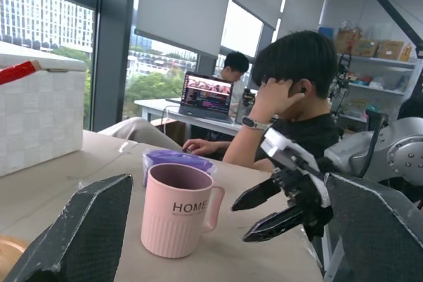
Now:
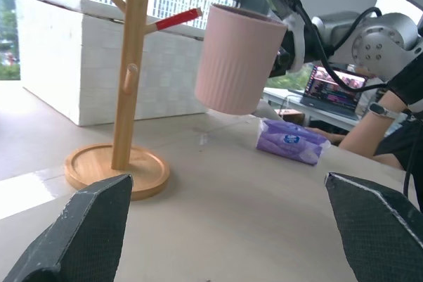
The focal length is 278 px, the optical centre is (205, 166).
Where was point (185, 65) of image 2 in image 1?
[41, 102]
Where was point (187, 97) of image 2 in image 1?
[51, 138]
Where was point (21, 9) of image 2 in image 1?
out of view
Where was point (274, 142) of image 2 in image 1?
hidden
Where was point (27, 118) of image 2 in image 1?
out of view
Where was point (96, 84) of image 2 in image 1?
out of view
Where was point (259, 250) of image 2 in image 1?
out of view
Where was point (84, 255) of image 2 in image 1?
on the gripper
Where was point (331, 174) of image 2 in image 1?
on the gripper
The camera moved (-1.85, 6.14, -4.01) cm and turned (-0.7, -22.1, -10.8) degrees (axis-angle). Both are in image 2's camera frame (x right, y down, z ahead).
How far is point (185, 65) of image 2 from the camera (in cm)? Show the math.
Match in image 1: (41, 102)
Lens distortion: small
With the camera's turn undone = (41, 102) rotated by (0.7, 22.1, 10.8) degrees = (176, 90)
Parallax in y = 90 − 65 = 25 px
Pixels from centre = 90 − 166 = -76 px
Depth = (focal length × move down − pixels from centre × move ahead) / parallax = (278 × 6.14 − (-76) × (-4.01)) / 25 = (1706.92 − 304.76) / 25 = 1402.16 / 25 = 56.1 cm
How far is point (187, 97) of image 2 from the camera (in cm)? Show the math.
Match in image 1: (51, 138)
Lens distortion: small
With the camera's turn undone = (51, 138) rotated by (0.7, 22.1, 10.8) degrees = (178, 122)
Parallax in y = 122 − 97 = 25 px
Pixels from centre = 122 − 166 = -44 px
Depth = (focal length × move down − pixels from centre × move ahead) / parallax = (278 × 6.14 − (-44) × (-4.01)) / 25 = (1706.92 − 176.44) / 25 = 1530.48 / 25 = 61.2 cm
